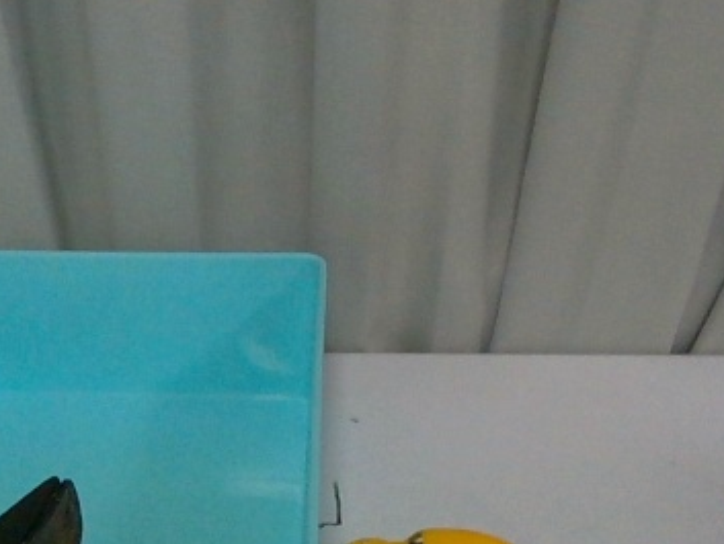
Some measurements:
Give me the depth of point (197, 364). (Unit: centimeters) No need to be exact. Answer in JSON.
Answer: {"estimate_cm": 51}
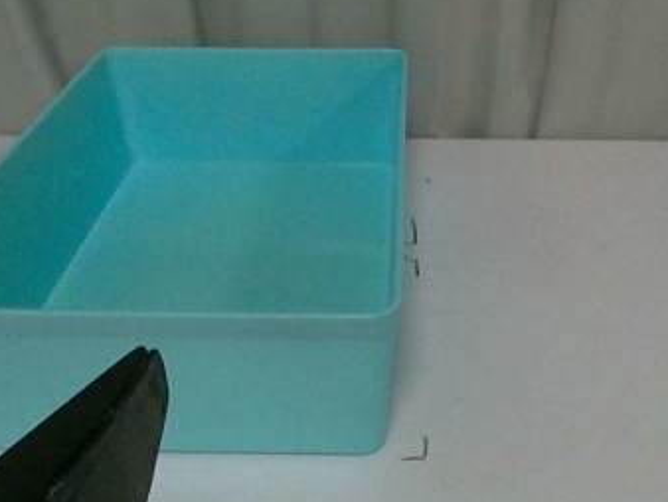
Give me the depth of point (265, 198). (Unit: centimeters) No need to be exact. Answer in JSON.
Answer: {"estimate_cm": 62}
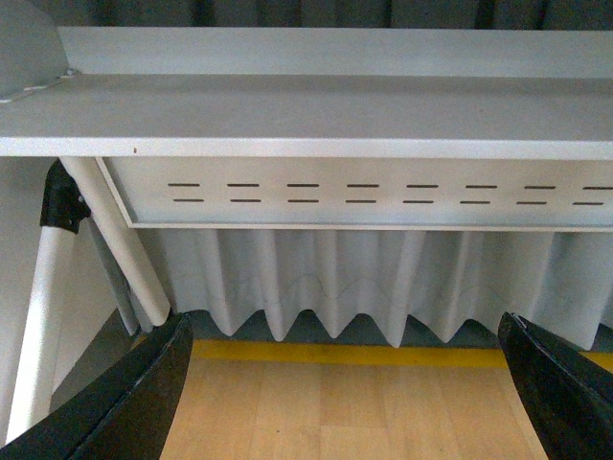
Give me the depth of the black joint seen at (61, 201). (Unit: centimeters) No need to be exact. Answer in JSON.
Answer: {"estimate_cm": 52}
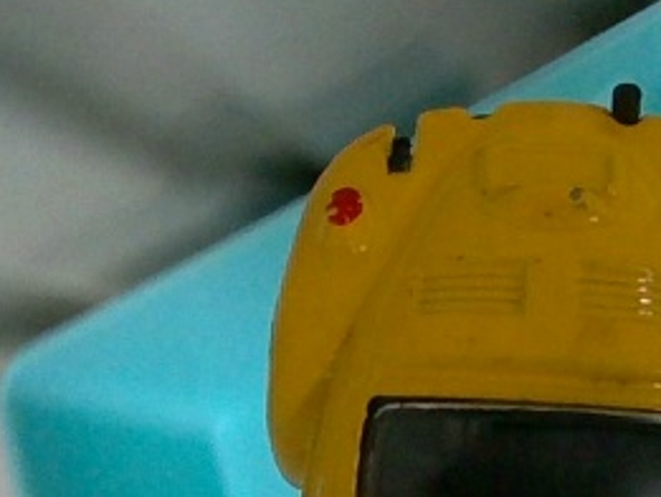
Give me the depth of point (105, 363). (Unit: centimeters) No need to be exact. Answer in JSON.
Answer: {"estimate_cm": 30}
